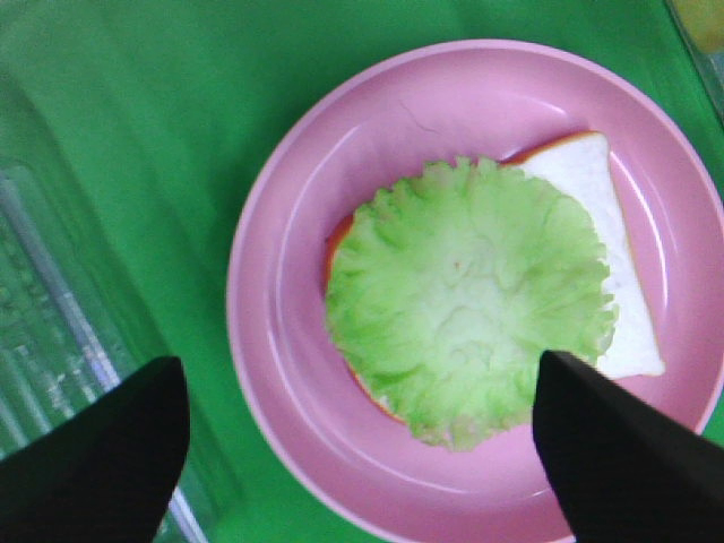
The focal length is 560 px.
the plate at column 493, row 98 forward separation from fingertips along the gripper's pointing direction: 14.6 cm
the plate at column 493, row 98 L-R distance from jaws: Right 6.0 cm
